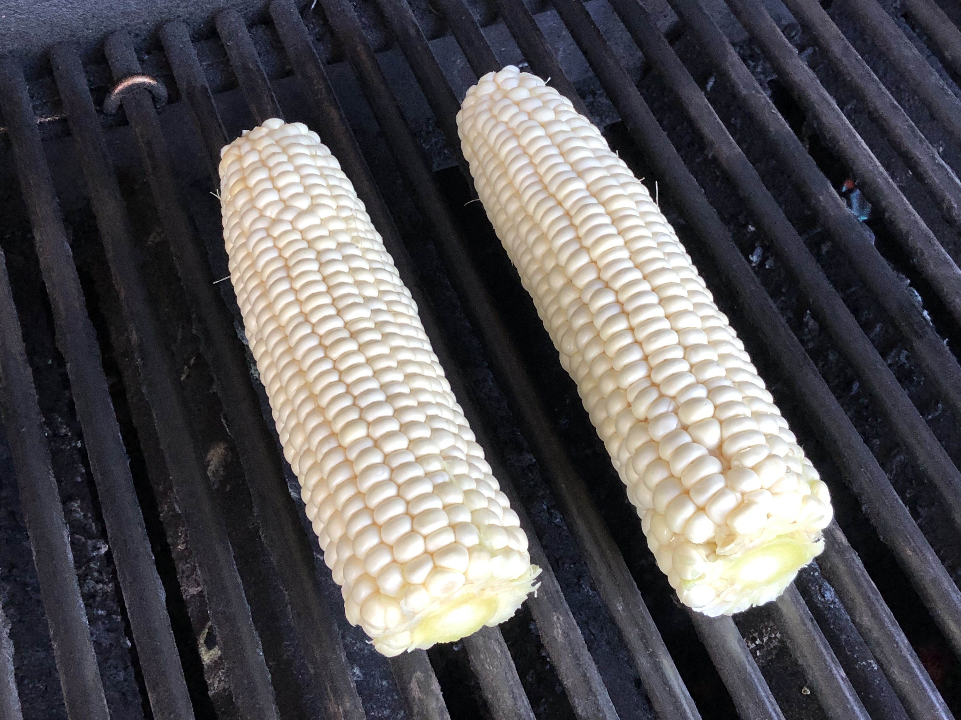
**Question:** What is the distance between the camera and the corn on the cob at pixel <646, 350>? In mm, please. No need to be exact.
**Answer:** ~338 mm

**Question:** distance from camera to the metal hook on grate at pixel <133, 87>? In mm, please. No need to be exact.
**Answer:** ~436 mm

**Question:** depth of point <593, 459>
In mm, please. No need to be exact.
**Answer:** ~442 mm

